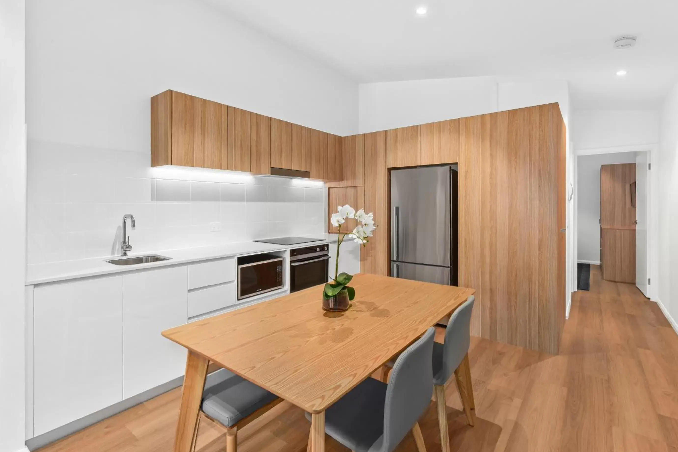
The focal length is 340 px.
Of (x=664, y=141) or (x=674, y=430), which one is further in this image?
(x=664, y=141)

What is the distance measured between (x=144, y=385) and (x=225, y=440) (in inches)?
27.4

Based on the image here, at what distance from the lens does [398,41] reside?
330 cm

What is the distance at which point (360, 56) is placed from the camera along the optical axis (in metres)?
3.82

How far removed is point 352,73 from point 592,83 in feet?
8.78

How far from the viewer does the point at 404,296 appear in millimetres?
2006

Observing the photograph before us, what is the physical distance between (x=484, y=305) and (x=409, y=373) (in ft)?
8.15

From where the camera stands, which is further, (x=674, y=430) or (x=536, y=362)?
(x=536, y=362)

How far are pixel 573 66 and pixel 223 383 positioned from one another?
4004mm

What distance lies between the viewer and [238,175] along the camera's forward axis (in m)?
3.34

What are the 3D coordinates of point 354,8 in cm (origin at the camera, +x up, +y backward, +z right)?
(179, -279, 13)

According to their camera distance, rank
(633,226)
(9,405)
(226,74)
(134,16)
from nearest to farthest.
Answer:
(9,405) → (134,16) → (226,74) → (633,226)

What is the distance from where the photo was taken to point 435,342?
2.56 m

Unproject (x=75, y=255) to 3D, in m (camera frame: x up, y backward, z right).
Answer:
(-0.20, -2.31, -1.80)

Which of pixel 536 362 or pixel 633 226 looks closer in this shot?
pixel 536 362

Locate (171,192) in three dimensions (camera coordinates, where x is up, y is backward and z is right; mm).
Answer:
(280, -2854, -1411)

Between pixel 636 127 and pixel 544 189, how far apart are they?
2849 mm

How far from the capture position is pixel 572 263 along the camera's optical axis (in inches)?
193

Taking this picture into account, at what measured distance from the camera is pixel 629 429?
2057 millimetres

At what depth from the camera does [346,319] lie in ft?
5.27

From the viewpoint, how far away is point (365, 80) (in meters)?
4.75

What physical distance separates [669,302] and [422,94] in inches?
145

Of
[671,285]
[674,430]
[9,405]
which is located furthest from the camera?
[671,285]
